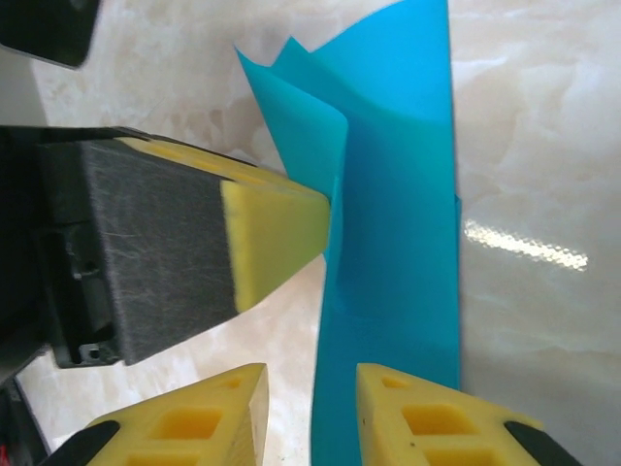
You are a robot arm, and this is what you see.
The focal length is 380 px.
left or right of the gripper, the part-folded teal paper @ (356, 111)? Answer: I'm going with right.
Question for the scene: gripper goes 12 cm ahead in its facing direction — is the part-folded teal paper @ (356, 111) still beyond it? (yes/no) Answer: no
In the wrist-mounted camera's picture, how far above or below the tool's aim does the part-folded teal paper @ (356, 111) appear? Answer: Approximately 5.5 cm up.
